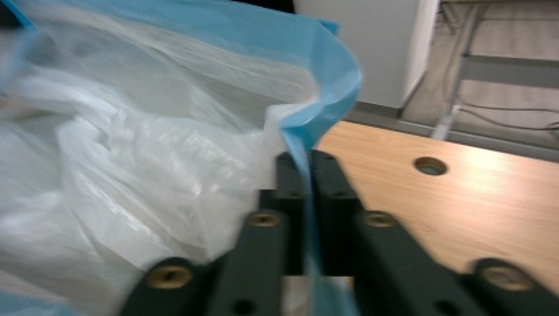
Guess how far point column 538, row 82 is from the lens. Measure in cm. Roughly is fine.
143
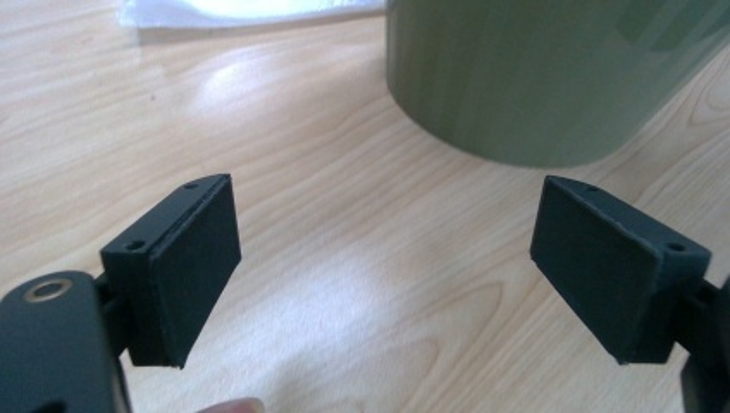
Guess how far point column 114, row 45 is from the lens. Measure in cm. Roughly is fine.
26
